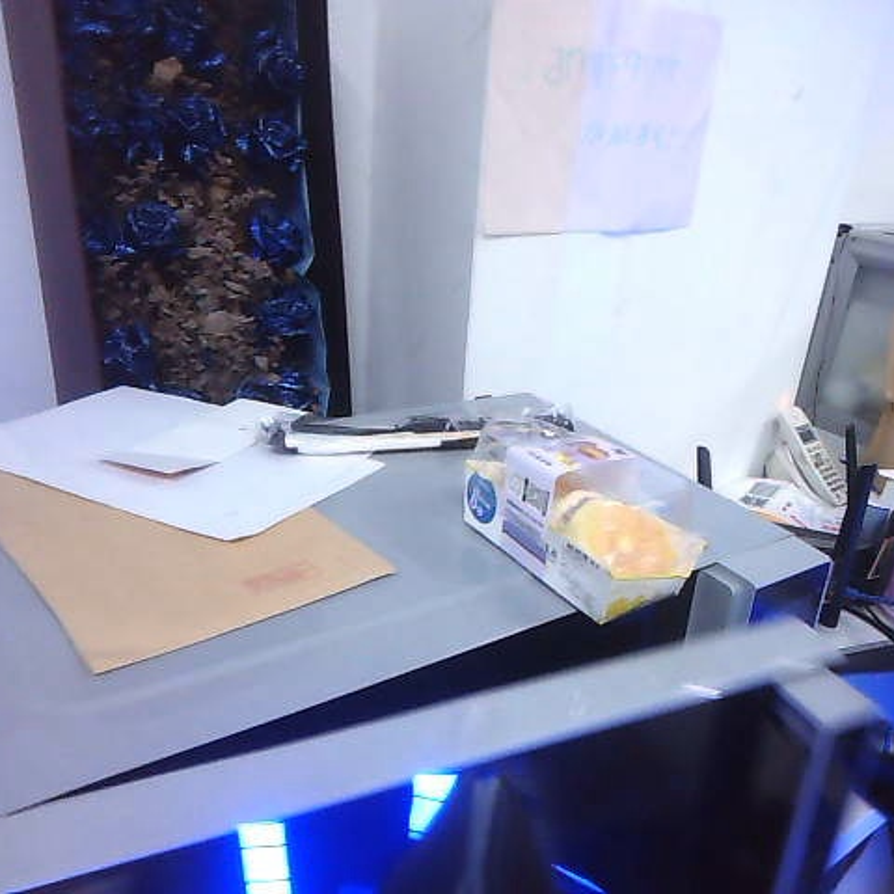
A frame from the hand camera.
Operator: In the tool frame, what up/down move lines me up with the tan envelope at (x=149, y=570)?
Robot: Go 17.0 cm down.
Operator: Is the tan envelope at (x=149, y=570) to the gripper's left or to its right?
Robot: My answer: left.
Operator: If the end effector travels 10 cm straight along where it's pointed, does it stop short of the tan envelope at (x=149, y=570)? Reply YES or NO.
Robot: YES
